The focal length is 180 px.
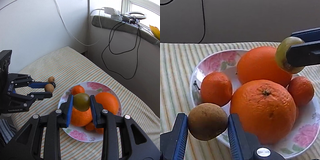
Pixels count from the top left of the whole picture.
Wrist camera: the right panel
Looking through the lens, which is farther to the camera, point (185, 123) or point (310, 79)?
point (310, 79)

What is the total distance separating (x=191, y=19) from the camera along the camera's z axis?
0.490m

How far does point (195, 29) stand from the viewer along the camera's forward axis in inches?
20.43

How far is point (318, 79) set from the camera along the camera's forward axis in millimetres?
351

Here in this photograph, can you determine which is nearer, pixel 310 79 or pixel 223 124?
pixel 223 124

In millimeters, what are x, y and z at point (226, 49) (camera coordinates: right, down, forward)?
(-24, -57, 330)

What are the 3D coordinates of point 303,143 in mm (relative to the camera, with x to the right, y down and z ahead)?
(75, 71, 188)

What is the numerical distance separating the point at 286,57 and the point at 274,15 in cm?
51.2

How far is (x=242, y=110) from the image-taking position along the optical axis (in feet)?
0.570

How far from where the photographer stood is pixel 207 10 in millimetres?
493

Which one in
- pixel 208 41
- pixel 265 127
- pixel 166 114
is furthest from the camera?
pixel 208 41

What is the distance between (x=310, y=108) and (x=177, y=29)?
42.4 cm

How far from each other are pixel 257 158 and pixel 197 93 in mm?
130

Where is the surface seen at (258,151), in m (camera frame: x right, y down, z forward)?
(0.010, 0.035, 0.083)

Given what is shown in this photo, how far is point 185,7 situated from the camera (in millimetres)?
456

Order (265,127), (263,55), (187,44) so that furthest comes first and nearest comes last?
(187,44) → (263,55) → (265,127)

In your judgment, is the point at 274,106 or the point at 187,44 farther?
the point at 187,44

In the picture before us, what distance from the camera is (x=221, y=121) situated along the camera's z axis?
11.4cm

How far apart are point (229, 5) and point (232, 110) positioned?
41.5cm

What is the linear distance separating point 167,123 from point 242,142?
127mm

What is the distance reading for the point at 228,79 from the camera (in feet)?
0.636

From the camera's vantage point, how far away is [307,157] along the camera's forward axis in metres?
0.205

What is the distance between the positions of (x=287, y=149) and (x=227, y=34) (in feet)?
1.543
